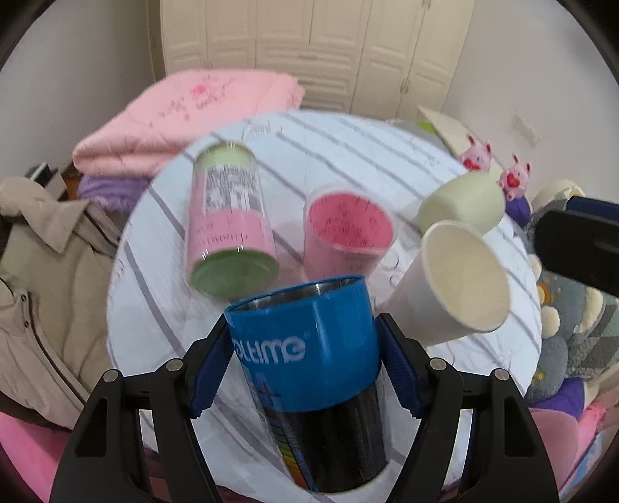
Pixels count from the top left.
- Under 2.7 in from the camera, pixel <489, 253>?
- No
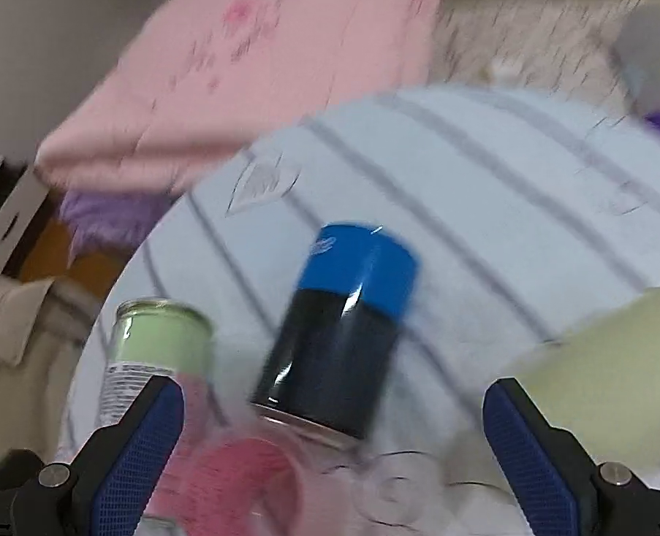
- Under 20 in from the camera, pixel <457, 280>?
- Yes
